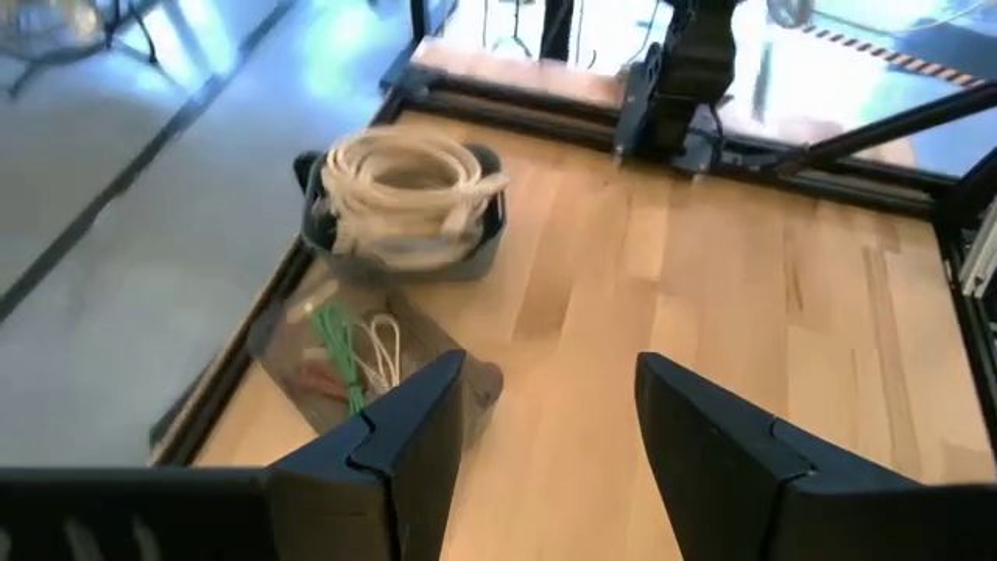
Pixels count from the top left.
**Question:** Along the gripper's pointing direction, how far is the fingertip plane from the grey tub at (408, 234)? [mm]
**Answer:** 343 millimetres.

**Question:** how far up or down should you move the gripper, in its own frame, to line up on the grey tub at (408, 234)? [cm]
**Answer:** 5.6 centimetres down.

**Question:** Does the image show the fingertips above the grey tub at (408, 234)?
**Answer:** No.

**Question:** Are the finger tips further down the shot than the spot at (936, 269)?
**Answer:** Yes.

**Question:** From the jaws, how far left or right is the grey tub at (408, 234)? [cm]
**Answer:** 9.6 centimetres left.

